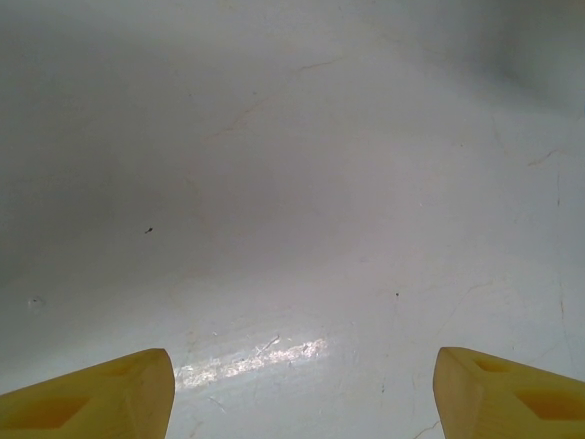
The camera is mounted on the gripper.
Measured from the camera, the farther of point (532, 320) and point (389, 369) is point (532, 320).
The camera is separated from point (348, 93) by 17.4 cm.
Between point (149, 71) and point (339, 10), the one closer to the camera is point (149, 71).
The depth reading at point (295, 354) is 16.8 cm.
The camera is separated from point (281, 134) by 15.9 cm.
